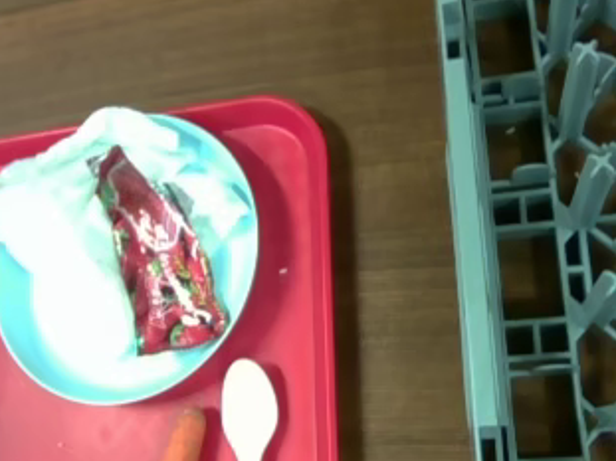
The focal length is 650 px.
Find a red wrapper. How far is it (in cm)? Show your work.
Position in the image: (157, 246)
Opposite edges: (136, 167), (187, 348)
Size in pixels = √((187 − 136)² + (348 − 167)²) = 188 px
True size ≈ 11.4 cm
Distance from the camera = focal length × true size / size in pixels = 650 × 11.4 / 188 = 39.4 cm
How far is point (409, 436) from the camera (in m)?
0.354
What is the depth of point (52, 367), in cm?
39.8
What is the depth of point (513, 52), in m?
0.378
